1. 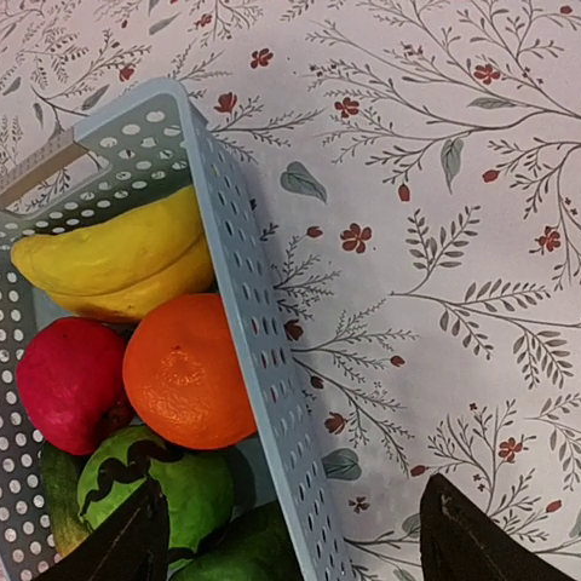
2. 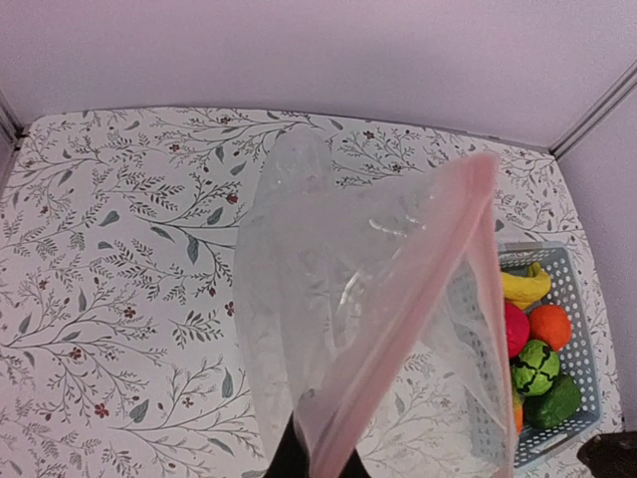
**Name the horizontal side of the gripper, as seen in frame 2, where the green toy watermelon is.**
Right

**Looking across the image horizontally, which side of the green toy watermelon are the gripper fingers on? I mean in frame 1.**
Right

